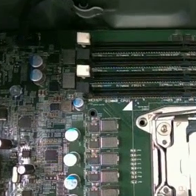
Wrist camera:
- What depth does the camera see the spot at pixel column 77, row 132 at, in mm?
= 170
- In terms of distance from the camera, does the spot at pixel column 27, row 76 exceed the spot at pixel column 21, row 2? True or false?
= true
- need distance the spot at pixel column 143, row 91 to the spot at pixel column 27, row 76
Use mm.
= 76
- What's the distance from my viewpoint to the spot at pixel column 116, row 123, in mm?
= 170
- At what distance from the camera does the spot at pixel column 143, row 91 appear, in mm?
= 176
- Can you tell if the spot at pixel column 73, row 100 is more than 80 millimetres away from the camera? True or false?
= true
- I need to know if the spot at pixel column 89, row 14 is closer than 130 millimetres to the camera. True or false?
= false
